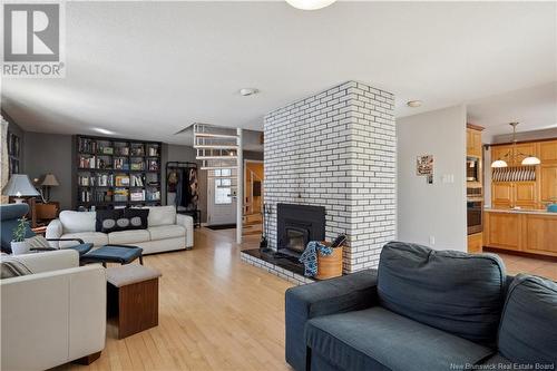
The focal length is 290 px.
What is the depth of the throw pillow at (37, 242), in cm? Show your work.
Edges: (26, 239), (51, 247)
Real size: about 27.2 cm
Apparent size = sqrt((51 - 26)^2 + (247 - 239)^2) = 26 px
Depth = focal length * real size / apparent size = 290 * 27.2 / 26 = 303.4 cm
